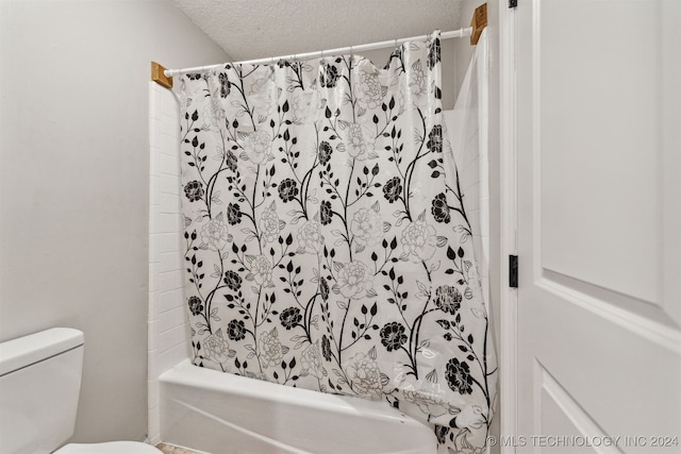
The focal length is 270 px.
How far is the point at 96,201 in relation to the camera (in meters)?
1.11

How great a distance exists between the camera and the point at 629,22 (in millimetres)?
391

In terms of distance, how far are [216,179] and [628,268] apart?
4.89 feet

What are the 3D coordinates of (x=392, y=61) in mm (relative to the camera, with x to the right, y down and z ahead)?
(226, -726, 1173)

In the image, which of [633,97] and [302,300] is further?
[302,300]

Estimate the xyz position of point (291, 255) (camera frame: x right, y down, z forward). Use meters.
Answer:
(-0.24, 0.14, 1.30)

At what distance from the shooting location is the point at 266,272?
1.33 meters

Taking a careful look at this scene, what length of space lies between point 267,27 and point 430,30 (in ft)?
3.26

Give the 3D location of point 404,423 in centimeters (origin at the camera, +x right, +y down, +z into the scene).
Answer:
(26, 81, 110)

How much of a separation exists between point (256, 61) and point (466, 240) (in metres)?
1.28

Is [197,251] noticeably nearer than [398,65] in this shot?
No

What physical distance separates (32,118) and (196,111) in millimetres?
633

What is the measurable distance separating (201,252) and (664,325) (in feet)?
5.15

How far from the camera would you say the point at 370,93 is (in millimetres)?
1198

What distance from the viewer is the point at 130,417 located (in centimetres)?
124

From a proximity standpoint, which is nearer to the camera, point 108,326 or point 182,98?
point 108,326

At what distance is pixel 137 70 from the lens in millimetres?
1278

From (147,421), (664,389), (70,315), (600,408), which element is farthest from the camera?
(147,421)

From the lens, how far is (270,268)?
1.33 metres

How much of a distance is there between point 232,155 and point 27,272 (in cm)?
86

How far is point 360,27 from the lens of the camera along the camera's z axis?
63.4 inches

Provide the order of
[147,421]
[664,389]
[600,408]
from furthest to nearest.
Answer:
[147,421], [600,408], [664,389]

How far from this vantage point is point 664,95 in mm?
340
